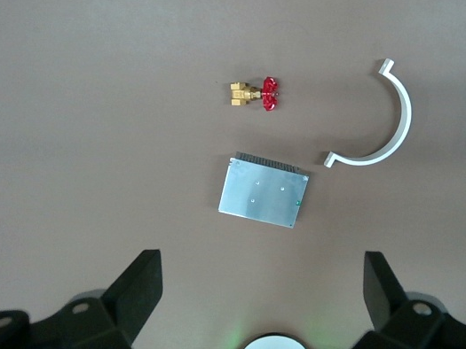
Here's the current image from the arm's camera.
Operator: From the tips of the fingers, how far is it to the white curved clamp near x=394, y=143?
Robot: 17.7 in.
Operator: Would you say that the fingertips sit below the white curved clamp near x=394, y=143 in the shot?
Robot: Yes.
